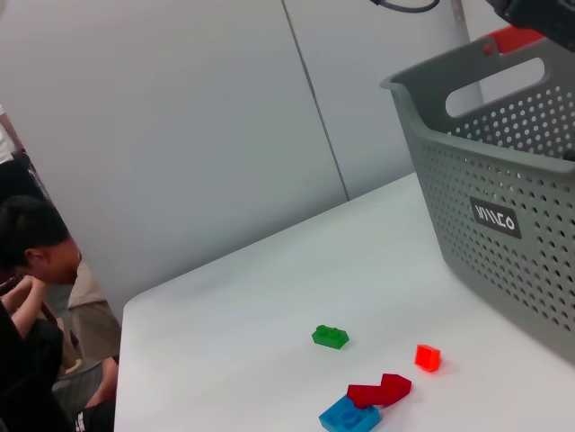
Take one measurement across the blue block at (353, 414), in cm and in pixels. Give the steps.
Real size: about 4.3 cm
Edges: (322, 414), (379, 414)
Apparent size = 379 - 322 = 57 px
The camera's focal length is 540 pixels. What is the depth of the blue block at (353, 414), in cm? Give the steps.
Distance from the camera = focal length * real size / apparent size = 540 * 4.3 / 57 = 40.7 cm
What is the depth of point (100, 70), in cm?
72.1
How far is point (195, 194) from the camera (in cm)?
79.9
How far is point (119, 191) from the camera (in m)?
0.768
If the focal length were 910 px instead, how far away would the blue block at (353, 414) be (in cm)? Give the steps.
Distance from the camera = focal length * real size / apparent size = 910 * 4.3 / 57 = 68.6 cm
